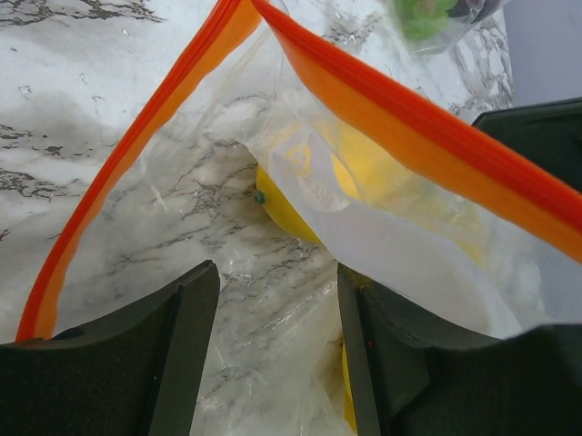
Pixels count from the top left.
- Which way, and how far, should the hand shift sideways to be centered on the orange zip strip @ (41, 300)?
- Left 8.0 cm.
